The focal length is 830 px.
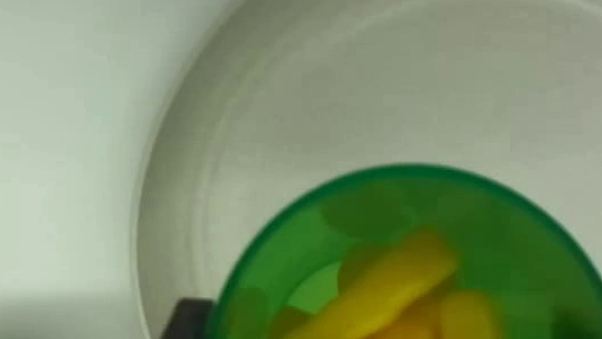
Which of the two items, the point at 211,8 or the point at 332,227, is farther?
the point at 211,8

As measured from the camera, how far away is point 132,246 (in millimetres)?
293

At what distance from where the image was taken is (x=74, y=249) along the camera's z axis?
32.9 cm

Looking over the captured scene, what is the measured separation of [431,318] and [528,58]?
15.8 centimetres

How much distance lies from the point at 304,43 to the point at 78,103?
9.0 cm

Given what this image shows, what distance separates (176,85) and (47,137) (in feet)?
0.228

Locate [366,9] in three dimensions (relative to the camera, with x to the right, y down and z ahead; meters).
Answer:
(0.022, -0.055, 0.296)

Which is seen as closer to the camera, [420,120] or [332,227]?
[332,227]

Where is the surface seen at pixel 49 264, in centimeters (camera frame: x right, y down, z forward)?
(-10.3, 3.9, 33.1)

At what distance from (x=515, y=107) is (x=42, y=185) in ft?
0.595

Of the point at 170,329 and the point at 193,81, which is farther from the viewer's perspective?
the point at 193,81

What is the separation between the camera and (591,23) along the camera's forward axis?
298mm

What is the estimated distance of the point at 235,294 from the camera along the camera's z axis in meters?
0.159

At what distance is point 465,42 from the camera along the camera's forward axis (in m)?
0.302

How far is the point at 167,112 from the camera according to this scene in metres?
0.284

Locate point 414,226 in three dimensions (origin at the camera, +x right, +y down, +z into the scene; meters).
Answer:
(0.023, 0.012, 0.172)

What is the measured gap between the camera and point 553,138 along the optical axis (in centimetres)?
31.2

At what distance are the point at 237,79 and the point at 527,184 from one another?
114 millimetres

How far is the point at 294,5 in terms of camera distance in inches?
11.24

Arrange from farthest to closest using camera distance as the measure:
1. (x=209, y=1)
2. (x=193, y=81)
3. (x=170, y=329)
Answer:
(x=209, y=1), (x=193, y=81), (x=170, y=329)

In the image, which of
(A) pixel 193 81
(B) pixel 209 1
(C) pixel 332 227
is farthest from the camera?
(B) pixel 209 1

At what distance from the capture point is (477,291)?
174 mm
